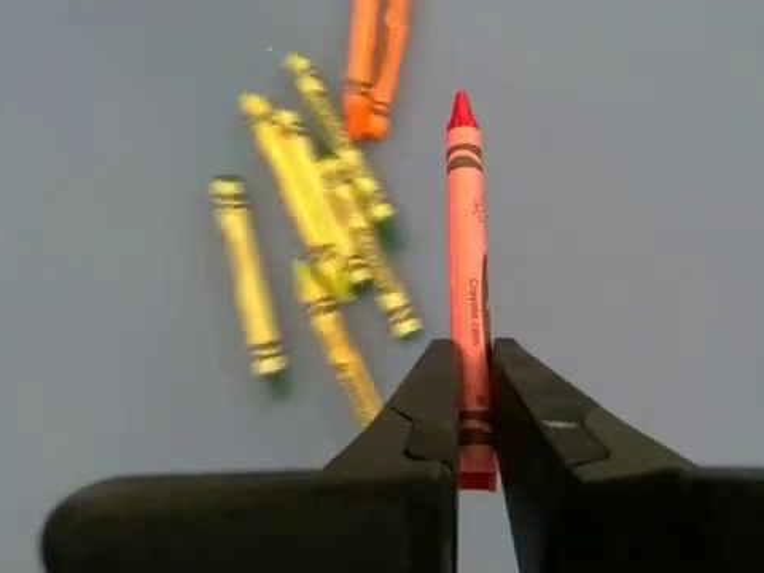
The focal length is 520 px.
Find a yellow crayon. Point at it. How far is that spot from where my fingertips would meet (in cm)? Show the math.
Where the fingertips would meet: at (472, 375), depth ≈ 10.9 cm
Yellow crayon: at (253, 300), depth ≈ 19.7 cm
Forward = object depth − fingertip depth = 19.7 − 10.9 = 8.8 cm
Right of the fingertips ≈ -7.5 cm
Down from the fingertips ≈ -1.3 cm
Distance = √(forward² + right² + down²) = √(8.8² + (-7.5)² + (-1.3)²) = 11.6 cm
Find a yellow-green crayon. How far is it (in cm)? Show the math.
Location: (263, 124)
Opposite edges: (249, 95), (347, 300)
Apparent size = √((347 − 249)² + (300 − 95)²) = 227 px
Real size ≈ 9.2 cm
Distance from the camera = focal length × real size ÷ apparent size = 520 × 9.2 ÷ 227 = 21.1 cm
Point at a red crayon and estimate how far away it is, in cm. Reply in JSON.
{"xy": [465, 177], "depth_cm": 11.1}
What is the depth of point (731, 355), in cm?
22.0
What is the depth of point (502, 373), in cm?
8.9
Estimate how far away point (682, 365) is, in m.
0.217
